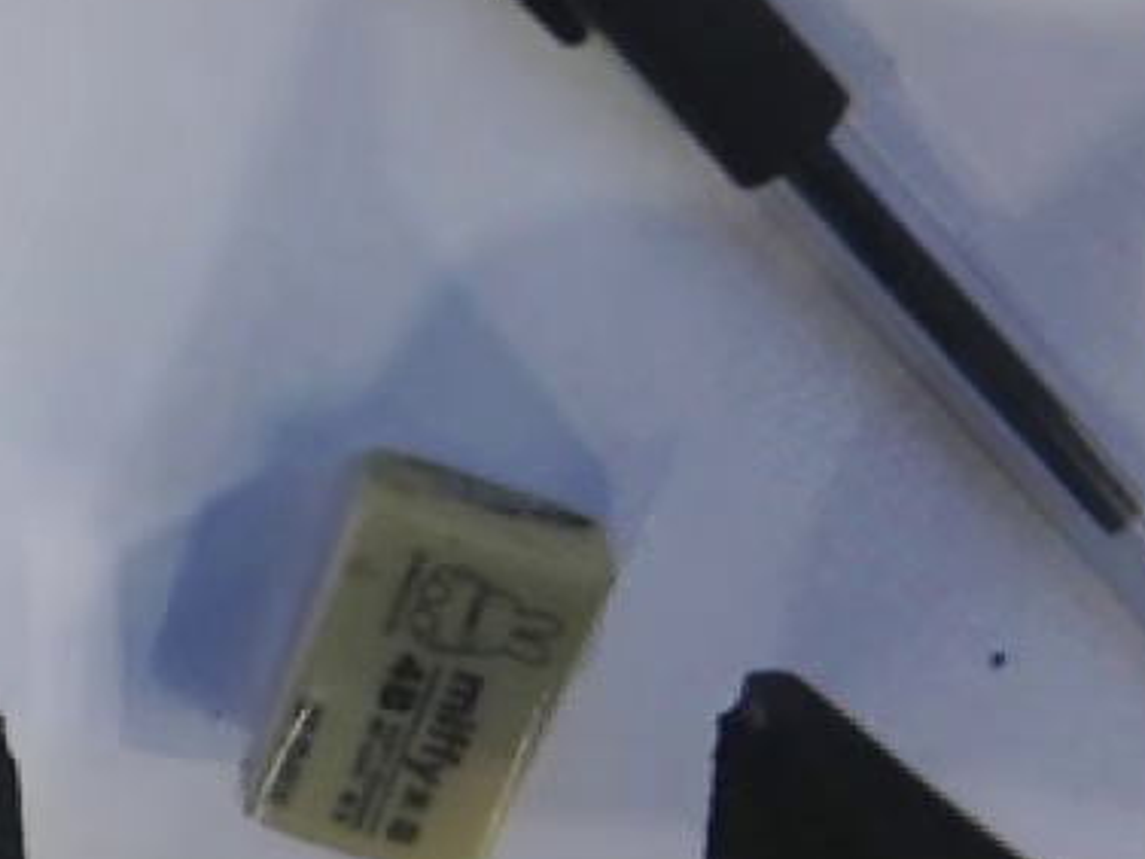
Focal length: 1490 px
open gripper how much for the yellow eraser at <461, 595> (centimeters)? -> 2.1
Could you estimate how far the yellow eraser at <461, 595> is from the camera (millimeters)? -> 120
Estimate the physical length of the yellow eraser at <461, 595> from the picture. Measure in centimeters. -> 3.3
